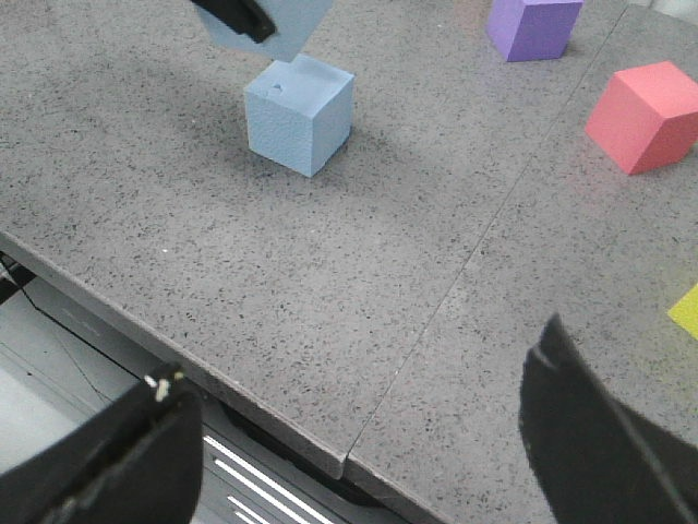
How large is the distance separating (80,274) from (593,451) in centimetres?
34.3

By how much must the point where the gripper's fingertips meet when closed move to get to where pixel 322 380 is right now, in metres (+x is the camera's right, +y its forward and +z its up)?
(-0.017, 0.205, -0.046)

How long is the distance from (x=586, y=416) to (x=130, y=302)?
1.022ft

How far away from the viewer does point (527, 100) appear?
506 mm

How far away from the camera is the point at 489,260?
0.386m

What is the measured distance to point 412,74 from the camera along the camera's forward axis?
1.698 ft

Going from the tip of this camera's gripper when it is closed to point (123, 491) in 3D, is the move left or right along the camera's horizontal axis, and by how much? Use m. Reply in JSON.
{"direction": "left", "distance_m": 0.037}

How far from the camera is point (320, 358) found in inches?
12.99

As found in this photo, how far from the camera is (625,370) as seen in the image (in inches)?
13.40

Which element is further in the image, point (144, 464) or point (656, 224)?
point (656, 224)

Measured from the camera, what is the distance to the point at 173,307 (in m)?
0.344

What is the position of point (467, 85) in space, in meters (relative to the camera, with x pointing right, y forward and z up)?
(0.116, 0.513, 0.155)

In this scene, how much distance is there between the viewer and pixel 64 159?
1.363 ft

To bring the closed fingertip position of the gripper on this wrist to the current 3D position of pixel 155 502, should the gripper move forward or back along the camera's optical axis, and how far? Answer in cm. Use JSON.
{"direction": "back", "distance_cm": 2.2}

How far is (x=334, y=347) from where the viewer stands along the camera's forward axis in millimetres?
335

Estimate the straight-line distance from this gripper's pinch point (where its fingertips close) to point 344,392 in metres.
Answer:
0.208

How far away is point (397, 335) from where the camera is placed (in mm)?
343

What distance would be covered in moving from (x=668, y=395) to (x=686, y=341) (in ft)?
0.155

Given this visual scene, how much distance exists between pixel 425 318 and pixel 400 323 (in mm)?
18

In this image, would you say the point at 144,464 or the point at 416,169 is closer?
the point at 144,464

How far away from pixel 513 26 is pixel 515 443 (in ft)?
1.280

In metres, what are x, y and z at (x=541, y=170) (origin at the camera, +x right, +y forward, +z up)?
(0.162, 0.448, 0.065)

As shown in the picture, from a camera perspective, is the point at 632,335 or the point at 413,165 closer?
the point at 632,335

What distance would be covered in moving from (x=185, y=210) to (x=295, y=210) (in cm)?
7.9

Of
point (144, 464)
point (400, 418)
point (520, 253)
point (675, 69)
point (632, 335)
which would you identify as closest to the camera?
point (144, 464)

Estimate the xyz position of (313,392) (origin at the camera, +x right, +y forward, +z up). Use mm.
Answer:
(-19, 316, -84)

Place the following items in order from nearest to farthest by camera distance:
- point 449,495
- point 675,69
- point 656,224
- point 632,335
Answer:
1. point 449,495
2. point 632,335
3. point 656,224
4. point 675,69
